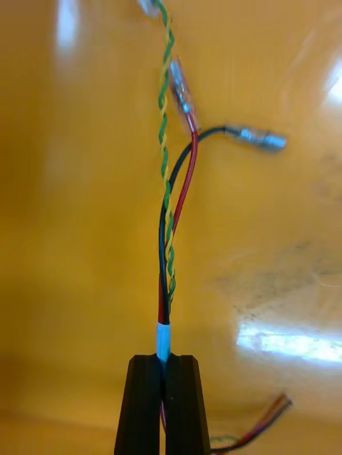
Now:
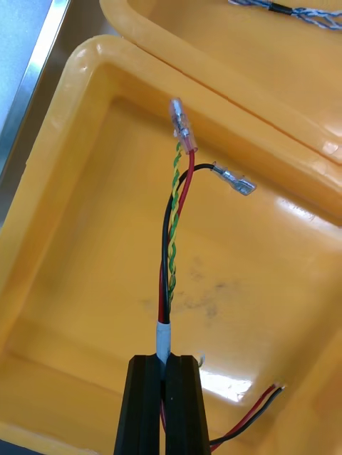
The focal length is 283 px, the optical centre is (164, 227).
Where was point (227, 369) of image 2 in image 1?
out of view
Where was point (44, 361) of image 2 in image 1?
[53, 414]
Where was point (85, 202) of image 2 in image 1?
[30, 61]
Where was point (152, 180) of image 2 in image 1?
out of view
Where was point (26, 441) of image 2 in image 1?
out of view
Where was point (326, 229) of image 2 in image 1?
out of view
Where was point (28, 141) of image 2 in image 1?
out of view
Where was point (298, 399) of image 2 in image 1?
out of view
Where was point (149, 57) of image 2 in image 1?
out of view
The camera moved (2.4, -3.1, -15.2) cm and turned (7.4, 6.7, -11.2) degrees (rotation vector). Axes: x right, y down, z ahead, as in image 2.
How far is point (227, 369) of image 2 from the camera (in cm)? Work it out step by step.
Match in image 1: out of view, so can't triangulate
Depth ≈ 29.4 cm
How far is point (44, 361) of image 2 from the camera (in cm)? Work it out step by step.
Match in image 1: (53, 414)
Lens distortion: too large to triangulate
Depth ≈ 28.0 cm
